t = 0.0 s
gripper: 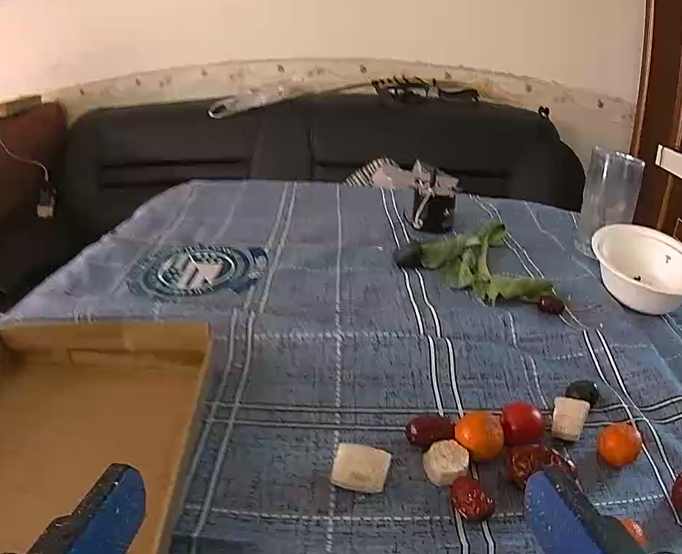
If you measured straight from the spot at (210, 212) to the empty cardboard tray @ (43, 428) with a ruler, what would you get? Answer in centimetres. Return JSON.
{"answer_cm": 42.8}

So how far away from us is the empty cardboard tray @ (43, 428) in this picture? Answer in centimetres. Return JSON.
{"answer_cm": 24.9}

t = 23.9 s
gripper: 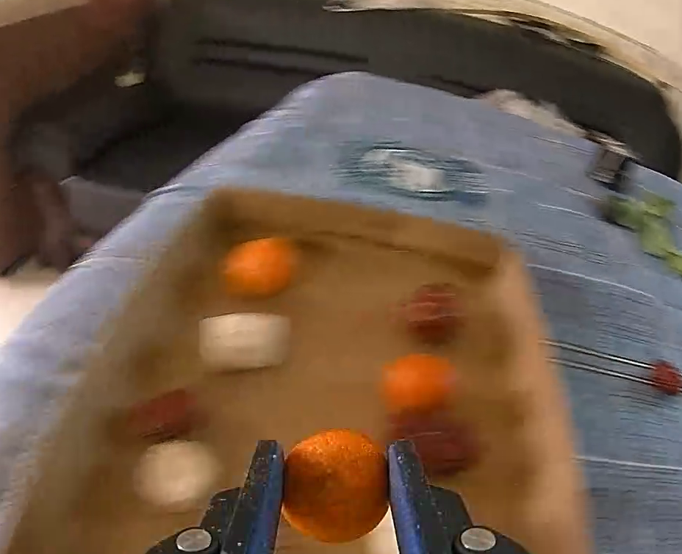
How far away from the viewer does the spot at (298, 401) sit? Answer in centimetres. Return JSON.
{"answer_cm": 20.8}

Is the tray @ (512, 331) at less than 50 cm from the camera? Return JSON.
{"answer": true}

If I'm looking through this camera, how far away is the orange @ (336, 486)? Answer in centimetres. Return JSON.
{"answer_cm": 10.7}

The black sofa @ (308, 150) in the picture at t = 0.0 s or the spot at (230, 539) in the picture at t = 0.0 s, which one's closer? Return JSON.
{"answer": "spot at (230, 539) in the picture at t = 0.0 s"}

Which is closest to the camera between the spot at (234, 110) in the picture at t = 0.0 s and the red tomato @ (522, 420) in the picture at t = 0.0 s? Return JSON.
{"answer": "red tomato @ (522, 420) in the picture at t = 0.0 s"}

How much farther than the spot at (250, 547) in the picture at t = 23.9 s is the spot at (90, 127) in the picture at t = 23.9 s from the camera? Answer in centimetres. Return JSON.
{"answer_cm": 105.9}

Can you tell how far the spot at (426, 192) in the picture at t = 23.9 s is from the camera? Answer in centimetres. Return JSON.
{"answer_cm": 41.0}

